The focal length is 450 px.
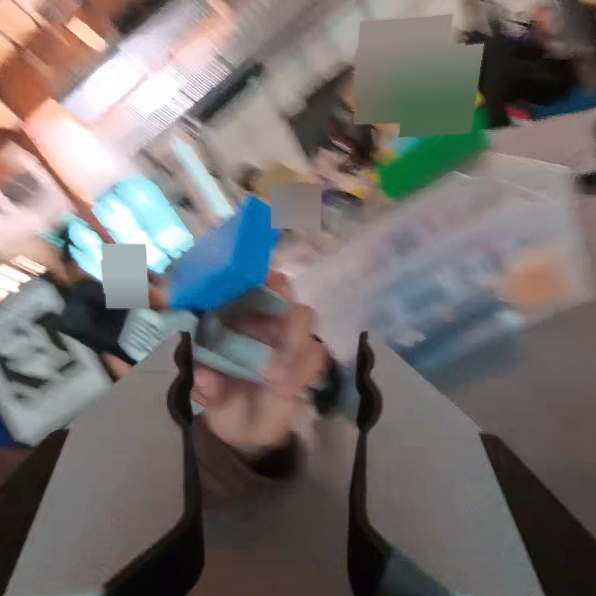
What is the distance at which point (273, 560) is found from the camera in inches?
11.10

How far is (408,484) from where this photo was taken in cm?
7.6

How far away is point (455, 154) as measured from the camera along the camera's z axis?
1.243 meters

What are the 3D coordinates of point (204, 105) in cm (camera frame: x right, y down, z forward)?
(-34.3, -65.7, 171.8)

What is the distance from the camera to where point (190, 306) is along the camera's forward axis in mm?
187

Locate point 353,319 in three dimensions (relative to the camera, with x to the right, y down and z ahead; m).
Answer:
(0.046, 0.022, 0.394)

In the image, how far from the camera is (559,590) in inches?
2.33

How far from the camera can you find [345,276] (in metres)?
0.586

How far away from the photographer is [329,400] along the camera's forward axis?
29.3 centimetres

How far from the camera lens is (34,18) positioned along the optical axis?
4405 millimetres

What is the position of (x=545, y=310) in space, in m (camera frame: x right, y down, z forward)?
(0.198, 0.014, 0.377)

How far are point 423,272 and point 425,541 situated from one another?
0.319m

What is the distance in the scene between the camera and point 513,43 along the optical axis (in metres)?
2.178
